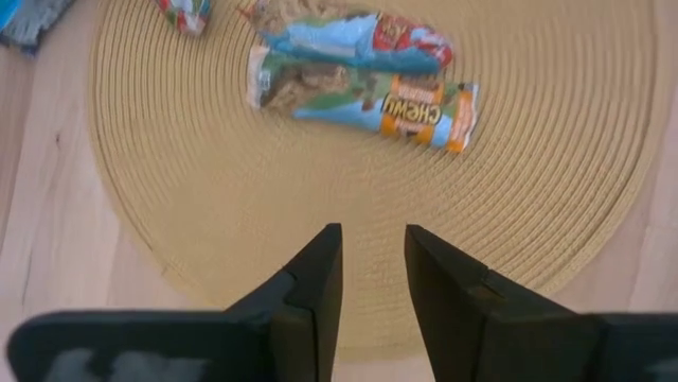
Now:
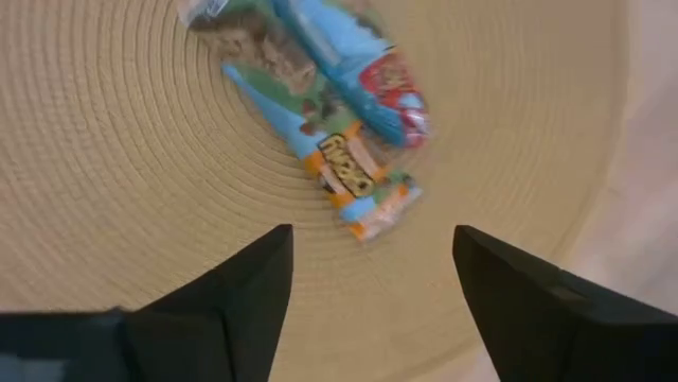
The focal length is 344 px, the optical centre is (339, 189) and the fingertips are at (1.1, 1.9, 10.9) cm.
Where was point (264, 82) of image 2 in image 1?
[321, 101]
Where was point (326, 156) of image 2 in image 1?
[393, 113]
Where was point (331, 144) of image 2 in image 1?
[389, 103]
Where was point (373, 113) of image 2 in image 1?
[399, 60]
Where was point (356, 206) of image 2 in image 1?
[439, 130]
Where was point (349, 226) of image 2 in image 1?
[447, 148]
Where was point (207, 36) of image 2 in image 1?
[272, 103]
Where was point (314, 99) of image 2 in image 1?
[357, 84]
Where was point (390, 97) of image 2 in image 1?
[402, 42]
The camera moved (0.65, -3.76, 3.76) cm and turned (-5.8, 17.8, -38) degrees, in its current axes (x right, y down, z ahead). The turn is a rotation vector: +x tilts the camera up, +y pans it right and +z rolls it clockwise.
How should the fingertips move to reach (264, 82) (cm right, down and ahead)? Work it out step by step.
Match in image 1: (321, 101)
Lens distortion: small
Corrected for the turn = (321, 101) rotated by (5.8, -17.8, 38) degrees = (291, 33)
Parallax in y = 33 − 82 = -49 px
Pixels from centre = 33 − 189 = -156 px
Depth = (focal length × move down − pixels from centre × move ahead) ÷ parallax = (344 × (-3.76) − (-156) × 3.76) ÷ (-49) = (-1293.44 − (-586.56)) ÷ (-49) = -706.88 ÷ (-49) = 14.4 cm
Right of the camera = (x − centre x) × depth ÷ focal length = (264 − 339) × 14.4 ÷ 344 = -3.1 cm
Down from the camera = (y − centre y) × depth ÷ focal length = (82 − 189) × 14.4 ÷ 344 = -4.5 cm
From the fingertips = (right, down, depth) − fingertips = (-3.1, -4.5, 14.4) − (1.1, 1.9, 10.9) = (-4.2, -6.4, 3.5) cm
Would the fingertips close on that exact spot? no
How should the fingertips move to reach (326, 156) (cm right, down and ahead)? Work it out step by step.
Match in image 1: (393, 113)
Lens distortion: small
Corrected for the turn = (393, 113) rotated by (5.8, -17.8, 38) degrees = (340, 96)
Parallax in y = 96 − 156 = -60 px
Pixels from centre = 96 − 189 = -93 px
Depth = (focal length × move down − pixels from centre × move ahead) ÷ parallax = (344 × (-3.76) − (-93) × 3.76) ÷ (-60) = (-1293.44 − (-349.68)) ÷ (-60) = -943.76 ÷ (-60) = 15.7 cm
Right of the camera = (x − centre x) × depth ÷ focal length = (326 − 339) × 15.7 ÷ 344 = -0.6 cm
Down from the camera = (y − centre y) × depth ÷ focal length = (156 − 189) × 15.7 ÷ 344 = -1.5 cm
From the fingertips = (right, down, depth) − fingertips = (-0.6, -1.5, 15.7) − (1.1, 1.9, 10.9) = (-1.7, -3.4, 4.8) cm
Would the fingertips close on that exact spot? no
